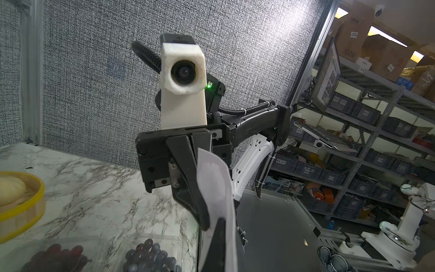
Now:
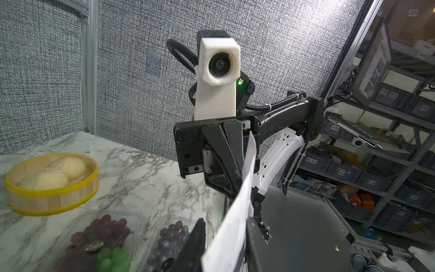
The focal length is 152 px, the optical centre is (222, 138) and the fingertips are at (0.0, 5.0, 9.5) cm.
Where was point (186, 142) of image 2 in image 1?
[149, 154]
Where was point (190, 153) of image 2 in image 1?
[155, 166]
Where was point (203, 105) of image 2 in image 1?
[169, 114]
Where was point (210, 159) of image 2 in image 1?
[177, 172]
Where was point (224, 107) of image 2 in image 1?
[193, 116]
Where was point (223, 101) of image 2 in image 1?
[191, 110]
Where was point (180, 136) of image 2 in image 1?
[142, 148]
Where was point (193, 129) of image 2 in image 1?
[157, 140]
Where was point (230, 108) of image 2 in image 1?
[199, 117]
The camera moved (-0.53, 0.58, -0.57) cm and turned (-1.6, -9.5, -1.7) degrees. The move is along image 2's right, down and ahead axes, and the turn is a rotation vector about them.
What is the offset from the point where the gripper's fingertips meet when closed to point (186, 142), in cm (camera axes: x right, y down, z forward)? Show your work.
Same point in image 1: (149, 154)
Lens distortion: small
Corrected for the turn = (149, 154) rotated by (1.6, 9.5, 1.7) degrees = (178, 147)
Shift in x = 178 − 186 = -8 px, too small to triangulate
Depth ≈ 15.1 cm
Right of the camera = (x − centre x) × depth ÷ focal length = (186 − 222) × 15.1 ÷ 152 = -3.6 cm
Down from the camera = (y − centre y) × depth ÷ focal length = (142 − 138) × 15.1 ÷ 152 = 0.4 cm
From the fingertips = (right, down, depth) − fingertips = (-3.6, 0.4, 15.1) − (0.0, 5.0, 9.5) = (-3.6, -4.6, 5.6) cm
Between the fingers? no
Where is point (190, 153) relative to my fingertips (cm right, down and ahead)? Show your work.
Same point in image 1: (155, 166)
Lens distortion: small
Corrected for the turn = (155, 166) rotated by (1.6, 9.5, 1.7) degrees = (183, 159)
Shift in x = 183 − 190 = -7 px, too small to triangulate
Depth ≈ 15.5 cm
Right of the camera = (x − centre x) × depth ÷ focal length = (190 − 222) × 15.5 ÷ 152 = -3.3 cm
Down from the camera = (y − centre y) × depth ÷ focal length = (153 − 138) × 15.5 ÷ 152 = 1.5 cm
From the fingertips = (right, down, depth) − fingertips = (-3.3, 1.5, 15.5) − (0.0, 5.0, 9.5) = (-3.3, -3.5, 6.0) cm
Between the fingers? no
